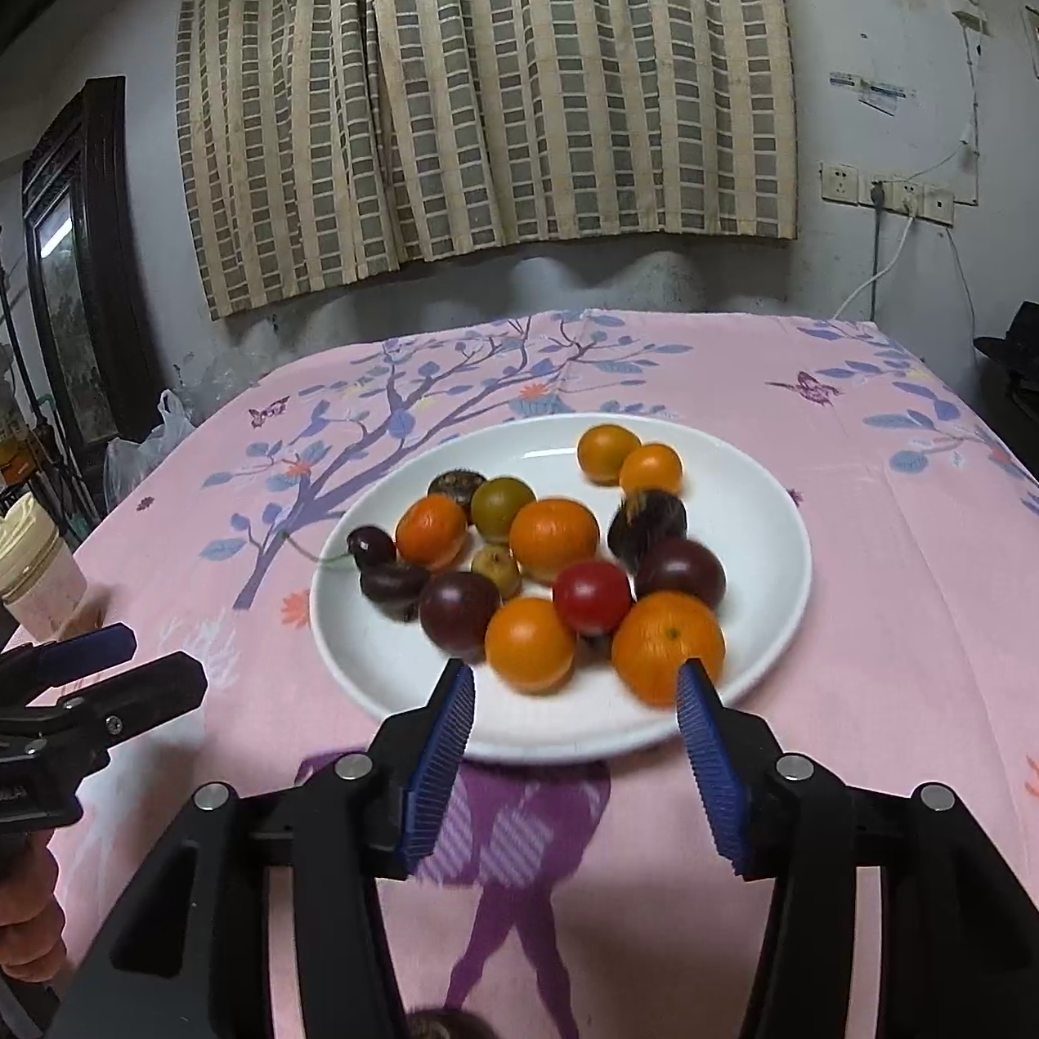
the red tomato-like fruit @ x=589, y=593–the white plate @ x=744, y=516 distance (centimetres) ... 12.8
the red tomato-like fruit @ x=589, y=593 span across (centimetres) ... 2.9
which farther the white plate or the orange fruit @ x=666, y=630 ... white plate
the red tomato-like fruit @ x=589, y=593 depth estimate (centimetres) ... 18.7
